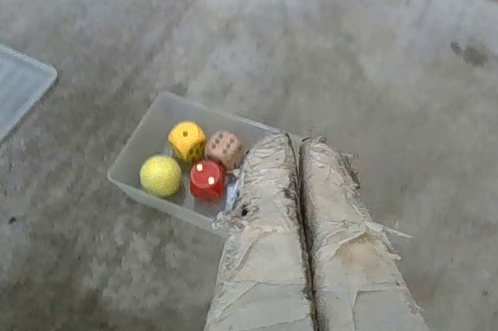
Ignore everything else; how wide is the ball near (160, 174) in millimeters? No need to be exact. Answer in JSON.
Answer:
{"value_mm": 64}
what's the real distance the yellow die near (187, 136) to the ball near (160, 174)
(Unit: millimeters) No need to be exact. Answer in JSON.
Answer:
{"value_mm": 78}
